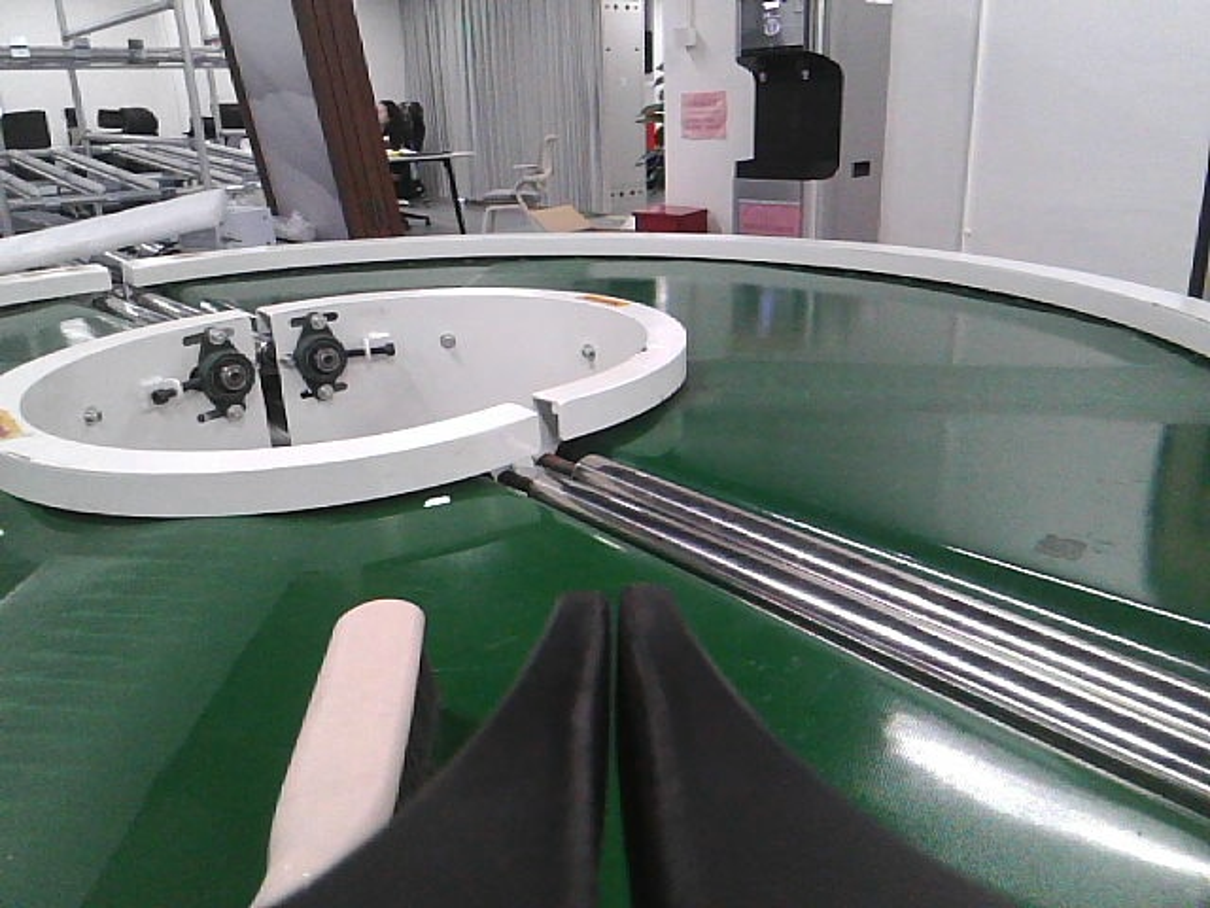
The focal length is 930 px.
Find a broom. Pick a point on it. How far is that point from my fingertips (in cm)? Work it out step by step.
Where the fingertips would meet: at (608, 657), depth ≈ 12.0 cm
Broom: at (350, 748), depth ≈ 30.9 cm
Ahead = object depth - fingertip depth = 30.9 - 12.0 = 18.9 cm
Right of the fingertips ≈ -8.5 cm
Down from the fingertips ≈ 7.7 cm
Total distance = √(ahead² + right² + down²) = √(18.9² + (-8.5)² + 7.7²) = 22.1 cm
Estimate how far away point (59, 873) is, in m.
0.34
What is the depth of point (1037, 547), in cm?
55.2
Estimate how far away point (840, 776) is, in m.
0.37
